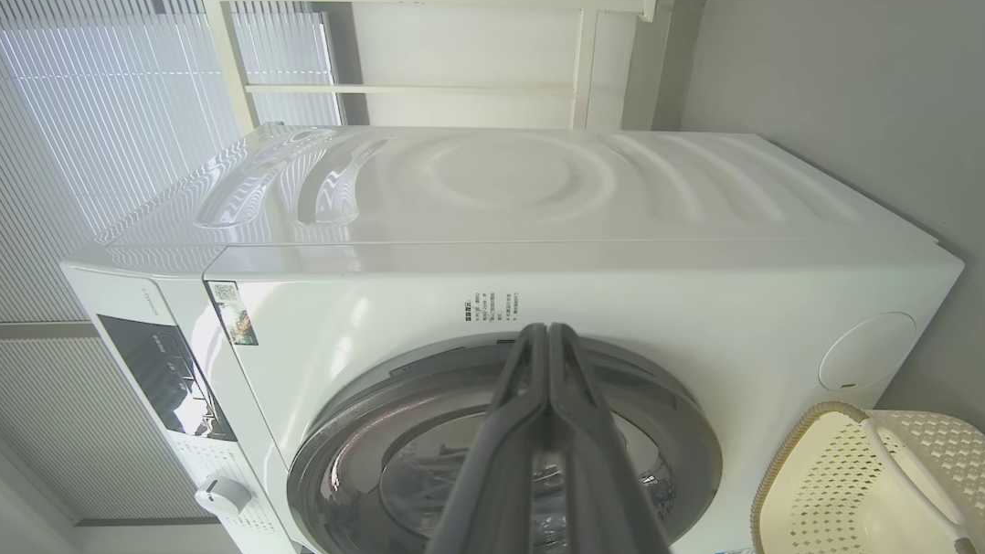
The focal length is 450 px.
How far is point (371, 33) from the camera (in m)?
1.174
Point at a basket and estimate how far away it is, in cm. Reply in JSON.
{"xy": [899, 509], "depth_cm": 53.1}
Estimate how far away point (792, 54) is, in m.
0.716
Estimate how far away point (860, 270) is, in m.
0.418
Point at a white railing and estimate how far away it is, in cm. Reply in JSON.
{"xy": [587, 0], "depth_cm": 111.1}
